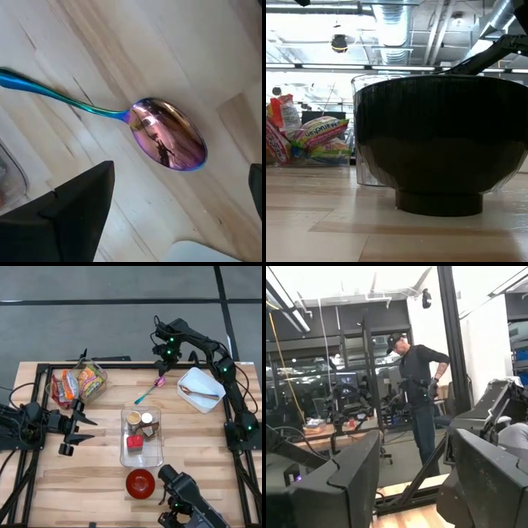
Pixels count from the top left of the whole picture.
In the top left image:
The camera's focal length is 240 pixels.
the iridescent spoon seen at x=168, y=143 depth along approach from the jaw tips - 3 centimetres
